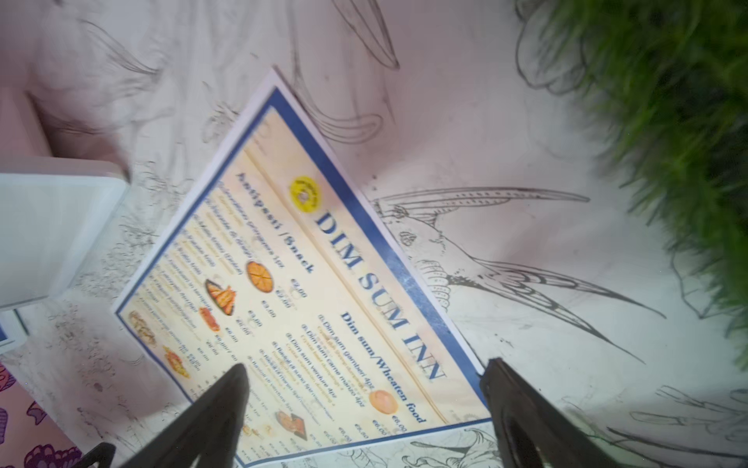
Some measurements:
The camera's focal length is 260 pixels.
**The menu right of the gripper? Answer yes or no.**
no

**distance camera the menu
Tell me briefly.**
I'd say 0.169 m.

